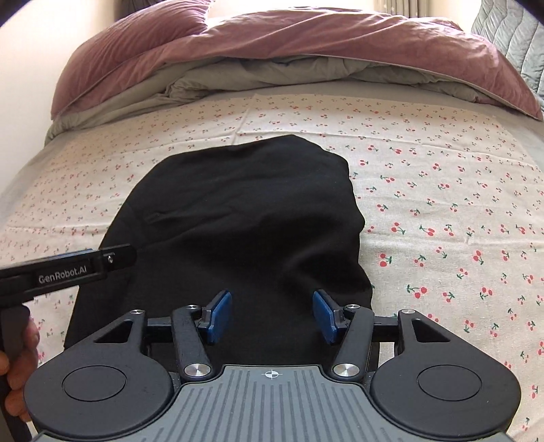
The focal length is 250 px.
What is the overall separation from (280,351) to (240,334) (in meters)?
0.03

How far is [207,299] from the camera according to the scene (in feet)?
0.63

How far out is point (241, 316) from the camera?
185 millimetres

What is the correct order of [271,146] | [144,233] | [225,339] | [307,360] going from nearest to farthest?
[307,360], [225,339], [144,233], [271,146]

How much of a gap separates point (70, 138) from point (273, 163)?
2.486ft

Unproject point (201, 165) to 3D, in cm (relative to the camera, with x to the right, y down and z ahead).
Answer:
(-8.4, -8.1, 28.0)

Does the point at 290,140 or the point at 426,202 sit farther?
the point at 290,140

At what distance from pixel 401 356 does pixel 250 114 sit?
45.6 centimetres

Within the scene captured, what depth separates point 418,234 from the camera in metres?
0.23

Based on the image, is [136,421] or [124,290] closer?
[136,421]

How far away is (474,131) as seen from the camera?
0.35 meters

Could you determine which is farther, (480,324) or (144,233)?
(144,233)

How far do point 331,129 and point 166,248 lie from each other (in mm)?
303

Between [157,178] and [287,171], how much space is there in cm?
15.1

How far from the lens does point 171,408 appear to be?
0.04 metres

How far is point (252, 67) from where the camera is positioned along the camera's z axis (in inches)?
17.99

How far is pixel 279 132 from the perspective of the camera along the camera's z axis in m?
0.37

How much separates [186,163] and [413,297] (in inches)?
11.01

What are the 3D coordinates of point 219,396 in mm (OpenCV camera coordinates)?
(-12, 36, 47)

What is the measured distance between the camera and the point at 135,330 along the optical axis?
7.1cm

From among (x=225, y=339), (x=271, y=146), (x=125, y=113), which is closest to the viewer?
(x=225, y=339)

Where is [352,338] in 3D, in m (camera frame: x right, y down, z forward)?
(0.024, 0.032, 0.072)

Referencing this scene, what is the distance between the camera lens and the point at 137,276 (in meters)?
0.20
